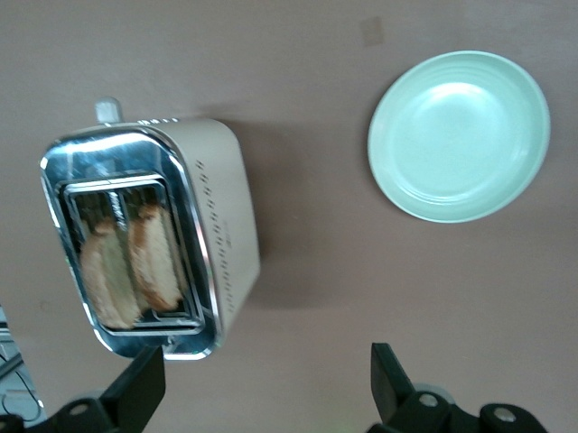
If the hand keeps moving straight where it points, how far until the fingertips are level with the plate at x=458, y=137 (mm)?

274 mm

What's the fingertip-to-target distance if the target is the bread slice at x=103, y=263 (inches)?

8.4 in

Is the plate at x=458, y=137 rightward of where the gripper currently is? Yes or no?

yes

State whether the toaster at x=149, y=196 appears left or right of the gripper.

left

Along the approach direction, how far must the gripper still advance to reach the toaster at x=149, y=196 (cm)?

16.4 cm

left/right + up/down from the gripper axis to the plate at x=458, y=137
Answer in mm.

right by 213 mm, then up by 140 mm

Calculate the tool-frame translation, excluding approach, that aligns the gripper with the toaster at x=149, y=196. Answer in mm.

left by 121 mm, then up by 70 mm

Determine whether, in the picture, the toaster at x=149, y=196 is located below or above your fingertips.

above

